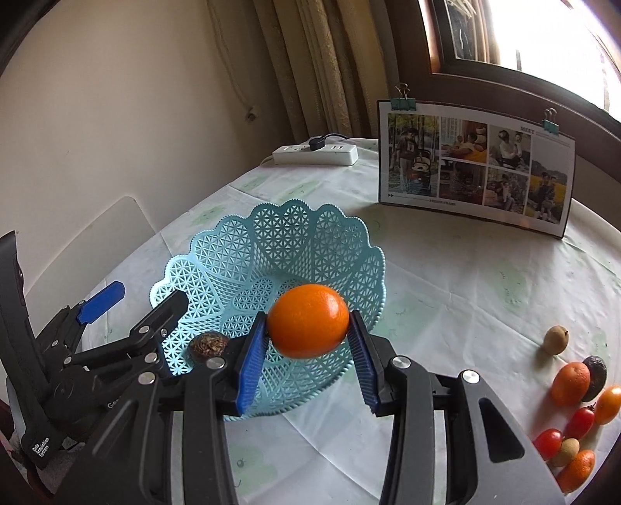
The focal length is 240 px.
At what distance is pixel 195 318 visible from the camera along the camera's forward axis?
0.214m

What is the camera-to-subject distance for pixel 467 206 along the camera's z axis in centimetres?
25.3

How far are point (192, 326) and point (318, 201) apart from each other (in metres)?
0.240

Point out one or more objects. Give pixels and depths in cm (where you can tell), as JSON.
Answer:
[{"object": "small brown fruit", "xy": [556, 340]}, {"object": "white power strip", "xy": [314, 154], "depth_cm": 44.3}, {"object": "light blue lattice basket", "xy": [287, 233], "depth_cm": 25.9}, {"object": "clipped photo board", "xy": [477, 171], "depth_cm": 22.8}, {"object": "dark fruit", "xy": [596, 377]}]

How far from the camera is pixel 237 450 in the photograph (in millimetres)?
130

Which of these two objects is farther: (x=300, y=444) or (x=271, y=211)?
(x=271, y=211)

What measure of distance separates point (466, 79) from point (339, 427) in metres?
0.778

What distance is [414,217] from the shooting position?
0.281 m

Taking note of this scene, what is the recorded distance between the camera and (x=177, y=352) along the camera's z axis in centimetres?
17.4

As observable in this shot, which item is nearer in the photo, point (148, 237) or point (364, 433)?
point (364, 433)

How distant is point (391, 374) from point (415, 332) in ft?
0.399

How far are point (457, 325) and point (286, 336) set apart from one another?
0.502 feet

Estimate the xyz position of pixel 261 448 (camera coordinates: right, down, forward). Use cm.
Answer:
(-3.5, 14.2, 13.0)

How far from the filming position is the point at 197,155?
0.649 meters

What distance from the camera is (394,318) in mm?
190

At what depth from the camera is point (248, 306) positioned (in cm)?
22.9

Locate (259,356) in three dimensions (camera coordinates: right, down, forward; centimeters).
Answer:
(-2.1, 4.3, 9.4)

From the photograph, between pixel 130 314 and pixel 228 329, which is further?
pixel 130 314
